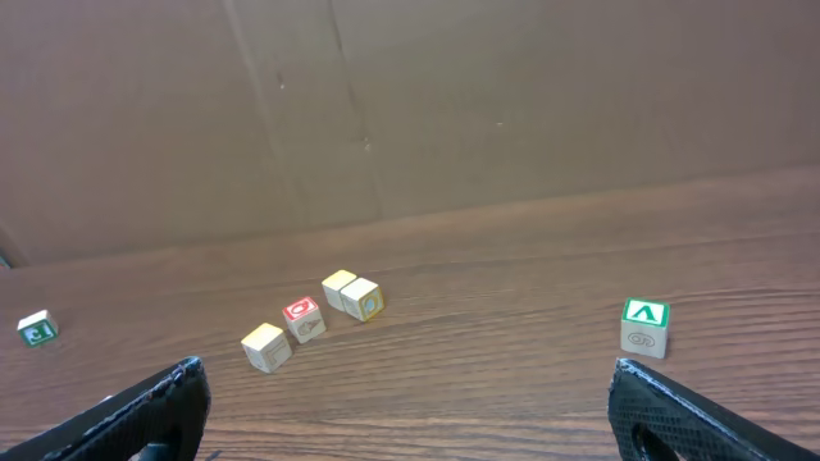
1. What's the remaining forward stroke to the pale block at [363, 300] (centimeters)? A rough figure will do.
28 centimeters
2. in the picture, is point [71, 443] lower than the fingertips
yes
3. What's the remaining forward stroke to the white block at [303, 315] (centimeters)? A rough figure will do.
26 centimeters
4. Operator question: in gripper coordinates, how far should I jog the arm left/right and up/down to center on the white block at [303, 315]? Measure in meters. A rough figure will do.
left by 0.10 meters / down by 0.18 meters
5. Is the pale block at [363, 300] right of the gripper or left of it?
left
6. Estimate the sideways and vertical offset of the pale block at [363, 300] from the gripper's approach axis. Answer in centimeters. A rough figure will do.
left by 5 centimeters / down by 17 centimeters
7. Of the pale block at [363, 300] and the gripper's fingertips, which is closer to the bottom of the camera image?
the gripper's fingertips
